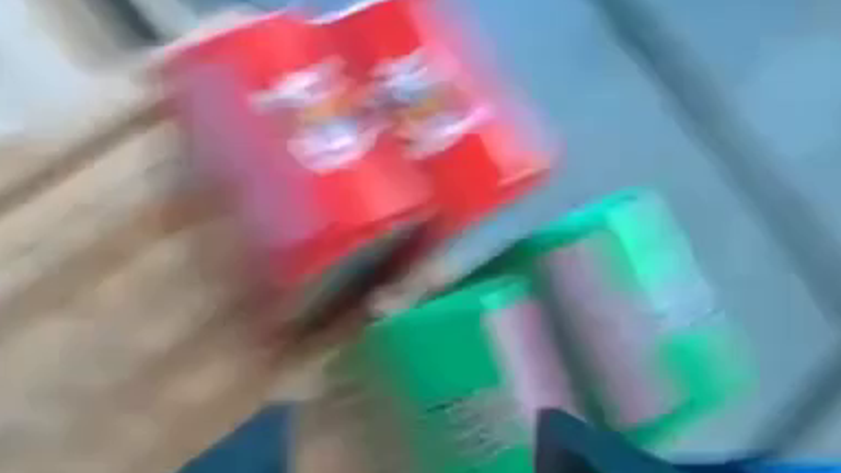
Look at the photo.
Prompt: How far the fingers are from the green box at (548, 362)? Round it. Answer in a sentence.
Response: The green box at (548, 362) sits 10 centimetres from the gripper's fingertips.

